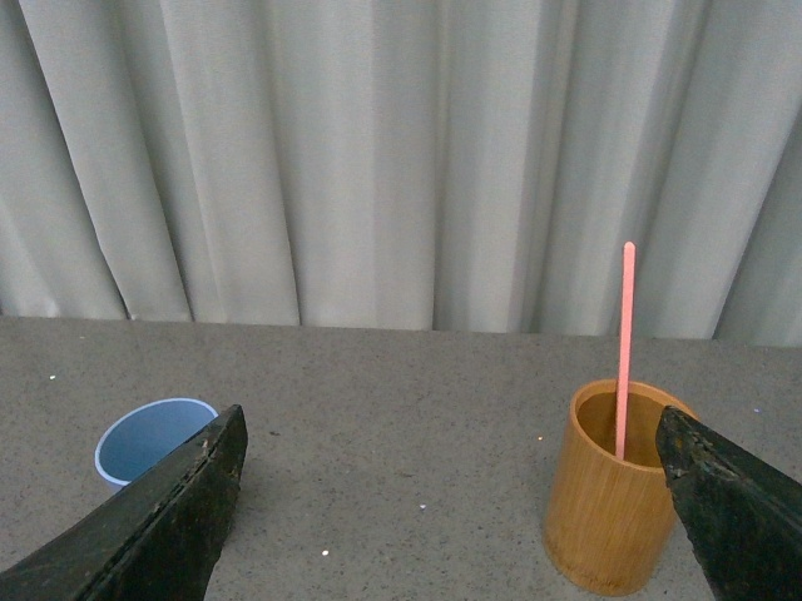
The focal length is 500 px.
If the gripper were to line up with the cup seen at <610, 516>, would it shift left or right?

From what I can see, right.

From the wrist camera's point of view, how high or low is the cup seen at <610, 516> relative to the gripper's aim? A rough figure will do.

You need 20 cm down.

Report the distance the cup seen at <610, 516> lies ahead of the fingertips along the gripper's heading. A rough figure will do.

Around 12 cm to go.

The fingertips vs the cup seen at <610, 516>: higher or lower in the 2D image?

The fingertips are higher in the 2D image.

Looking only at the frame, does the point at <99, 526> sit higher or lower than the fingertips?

In the frame, the point at <99, 526> appears lower than the fingertips.

